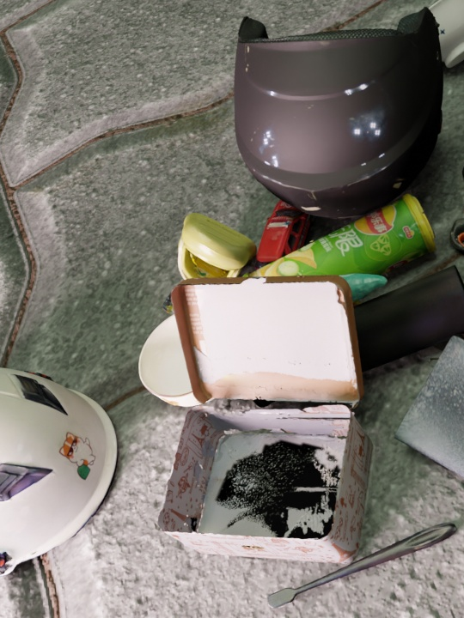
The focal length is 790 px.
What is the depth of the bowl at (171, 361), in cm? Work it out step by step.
Edges: (164, 319), (190, 407)
Real size across the view ≈ 10.0 cm
Size in pixels = sqrt((190 - 164)^2 + (407 - 319)^2) = 92 px
Distance from the camera = focal length * real size / size in pixels = 790 * 10.0 / 92 = 85.9 cm
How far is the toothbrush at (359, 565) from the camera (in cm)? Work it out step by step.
Edges: (268, 601), (456, 526)
Real size across the view ≈ 18.1 cm
Size in pixels = sqrt((456 - 268)^2 + (601 - 526)^2) = 202 px
Distance from the camera = focal length * real size / size in pixels = 790 * 18.1 / 202 = 70.8 cm
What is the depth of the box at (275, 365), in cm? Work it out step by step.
Edges: (264, 277), (264, 558)
Real size across the view ≈ 26.5 cm
Size in pixels = 558 - 277 = 281 px
Distance from the camera = focal length * real size / size in pixels = 790 * 26.5 / 281 = 74.5 cm
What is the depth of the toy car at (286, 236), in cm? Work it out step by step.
Edges: (285, 202), (262, 264)
Real size across the view ≈ 8.0 cm
Size in pixels = sqrt((285 - 262)^2 + (264 - 202)^2) = 66 px
Distance from the camera = focal length * real size / size in pixels = 790 * 8.0 / 66 = 95.8 cm
